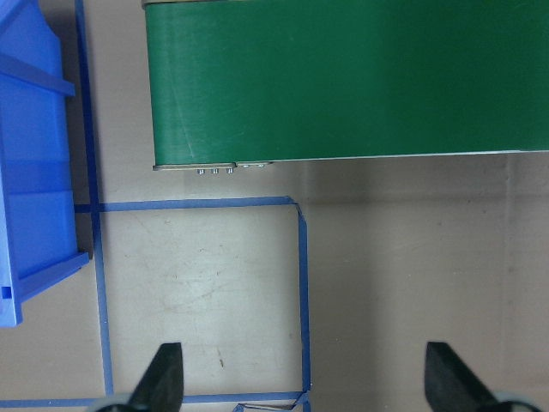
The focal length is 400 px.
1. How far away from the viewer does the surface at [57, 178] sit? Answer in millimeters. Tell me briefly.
About 421 millimeters.
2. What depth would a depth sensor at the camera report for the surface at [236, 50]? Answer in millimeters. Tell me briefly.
The depth is 377 millimeters.
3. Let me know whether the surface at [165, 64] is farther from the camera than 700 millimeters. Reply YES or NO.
NO
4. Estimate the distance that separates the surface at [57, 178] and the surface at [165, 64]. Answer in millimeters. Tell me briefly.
I get 170 millimeters.
